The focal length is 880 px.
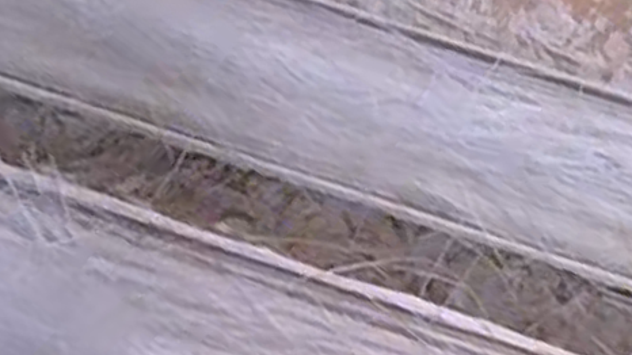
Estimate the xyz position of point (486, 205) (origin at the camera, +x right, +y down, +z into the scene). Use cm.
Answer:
(11.4, 1.9, 57.8)

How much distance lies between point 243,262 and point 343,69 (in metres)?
0.145

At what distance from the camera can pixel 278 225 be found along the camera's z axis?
0.634 metres

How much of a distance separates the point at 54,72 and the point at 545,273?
36.6 cm

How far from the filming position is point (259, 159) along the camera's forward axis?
0.612 meters

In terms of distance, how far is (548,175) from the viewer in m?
0.573

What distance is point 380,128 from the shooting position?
0.596m

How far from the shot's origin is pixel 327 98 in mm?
604

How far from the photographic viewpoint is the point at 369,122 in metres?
0.598

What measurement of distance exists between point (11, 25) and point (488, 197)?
35.5 centimetres

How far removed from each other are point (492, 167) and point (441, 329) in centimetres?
11.2

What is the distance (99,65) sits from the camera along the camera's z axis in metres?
0.633

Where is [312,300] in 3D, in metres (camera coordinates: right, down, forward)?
(0.000, 0.077, 0.573)

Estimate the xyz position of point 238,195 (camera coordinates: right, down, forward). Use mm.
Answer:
(-52, 12, 634)

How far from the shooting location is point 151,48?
24.46 inches

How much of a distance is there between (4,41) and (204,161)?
167 mm

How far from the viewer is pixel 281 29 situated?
61.5 cm
